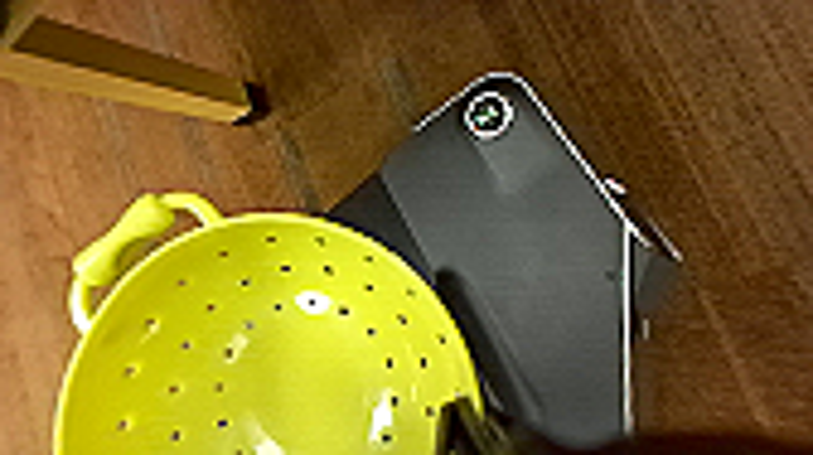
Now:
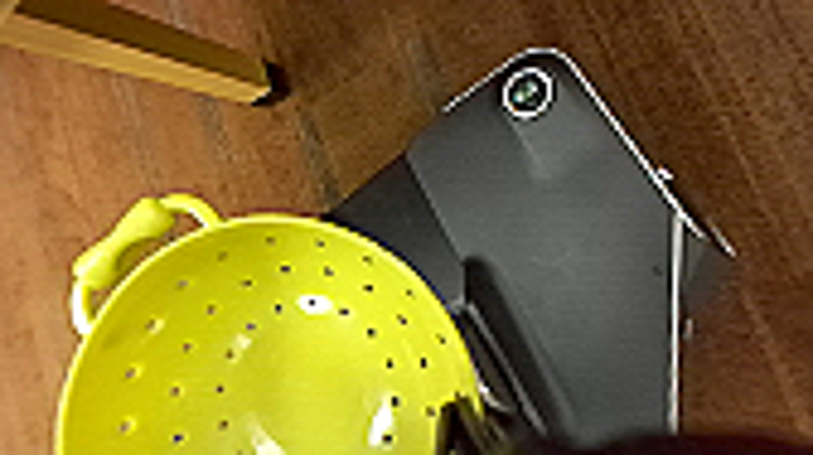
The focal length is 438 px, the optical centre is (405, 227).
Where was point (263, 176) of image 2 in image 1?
[246, 192]
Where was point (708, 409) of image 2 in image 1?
[674, 403]
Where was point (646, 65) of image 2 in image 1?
[603, 82]
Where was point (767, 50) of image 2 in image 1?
[711, 69]
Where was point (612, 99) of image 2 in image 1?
[574, 114]
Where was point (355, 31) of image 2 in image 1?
[332, 51]
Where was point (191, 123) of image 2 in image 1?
[173, 141]
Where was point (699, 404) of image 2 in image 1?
[665, 399]
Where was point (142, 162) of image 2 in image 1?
[127, 181]
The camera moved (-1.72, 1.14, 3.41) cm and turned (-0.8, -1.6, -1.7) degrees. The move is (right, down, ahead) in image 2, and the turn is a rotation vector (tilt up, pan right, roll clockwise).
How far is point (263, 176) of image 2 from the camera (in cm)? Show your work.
Same point in image 1: (246, 192)
Lens distortion: small
Without the rotation = (246, 192) rotated by (0.8, 1.6, 1.7) degrees = (261, 182)
Parallax in y = 182 - 176 = 6 px, too small to triangulate
Depth: about 107.4 cm
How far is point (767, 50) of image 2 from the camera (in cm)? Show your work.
Same point in image 1: (711, 69)
Lens distortion: small
Without the rotation = (711, 69) rotated by (0.8, 1.6, 1.7) degrees = (736, 68)
Parallax in x = 736 - 767 = -31 px
Pixels from centre = 736 - 405 = 331 px
Depth = (focal length * move right - pixels from centre * move ahead) / parallax = (438 * (-1.72) - 331 * 3.41) / (-31) = (-753.36 - 1128.71) / (-31) = -1882.07 / (-31) = 60.7 cm
